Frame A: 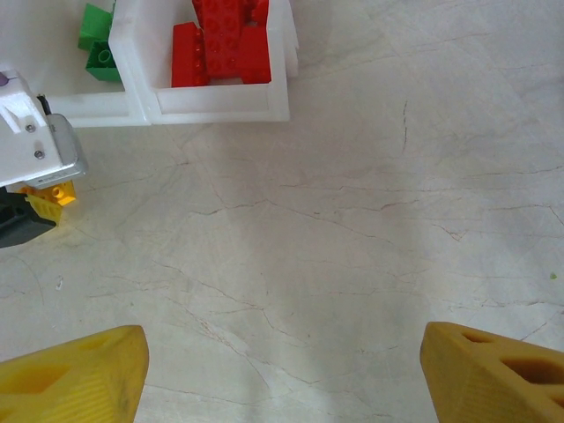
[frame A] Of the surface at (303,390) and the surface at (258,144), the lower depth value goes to the surface at (303,390).
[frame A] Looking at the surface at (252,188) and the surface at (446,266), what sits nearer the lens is the surface at (446,266).
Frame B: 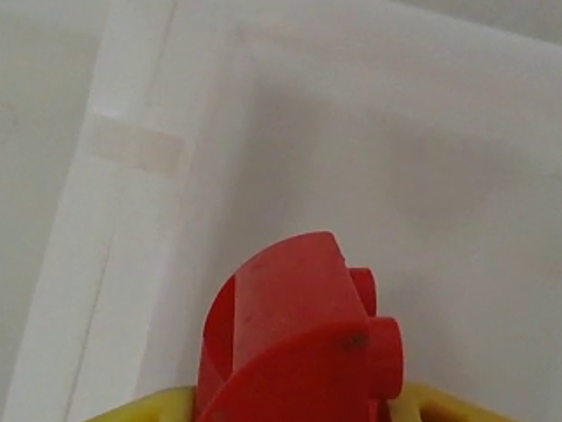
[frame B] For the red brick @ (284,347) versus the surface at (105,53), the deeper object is the surface at (105,53).
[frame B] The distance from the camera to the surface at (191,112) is 11.7 centimeters.
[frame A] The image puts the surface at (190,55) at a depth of 28.7 centimeters.
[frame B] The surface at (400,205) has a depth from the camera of 19.3 centimeters.
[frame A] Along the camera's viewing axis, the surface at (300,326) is 25.7 centimeters out.
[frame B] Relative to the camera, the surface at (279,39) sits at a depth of 12.1 centimeters.
